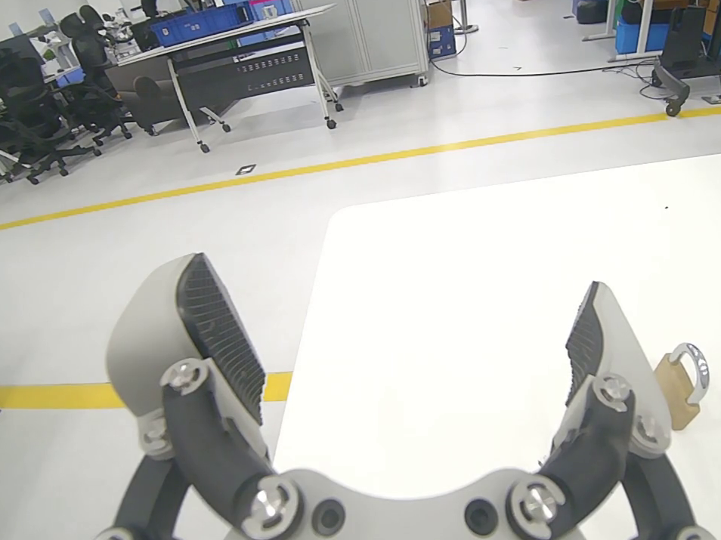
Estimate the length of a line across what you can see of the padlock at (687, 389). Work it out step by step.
Physical size: about 4.5 cm
Edges: (674, 350), (696, 415)
Size in pixels = sqrt((696 - 674)^2 + (415 - 350)^2) = 69 px
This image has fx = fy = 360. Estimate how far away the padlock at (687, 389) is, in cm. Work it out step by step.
Distance = focal length * physical size / size in pixels = 360 * 4.5 / 69 = 23.5 cm
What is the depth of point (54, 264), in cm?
189.9
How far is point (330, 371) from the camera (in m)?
0.336
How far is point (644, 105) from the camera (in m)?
2.133
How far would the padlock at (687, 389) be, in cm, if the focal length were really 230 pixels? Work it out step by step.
Distance = focal length * physical size / size in pixels = 230 * 4.5 / 69 = 15.0 cm
